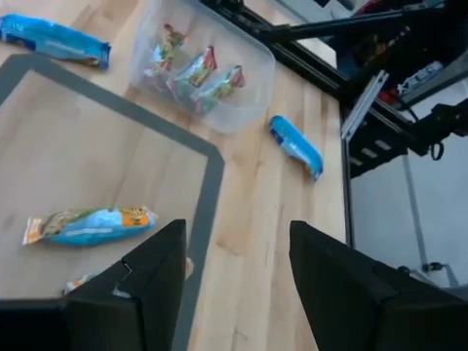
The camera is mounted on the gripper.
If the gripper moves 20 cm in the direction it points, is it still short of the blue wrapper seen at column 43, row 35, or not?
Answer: yes
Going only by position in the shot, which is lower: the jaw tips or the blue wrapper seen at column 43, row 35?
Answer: the jaw tips
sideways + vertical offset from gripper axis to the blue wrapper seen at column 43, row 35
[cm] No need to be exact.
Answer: left by 21, up by 9
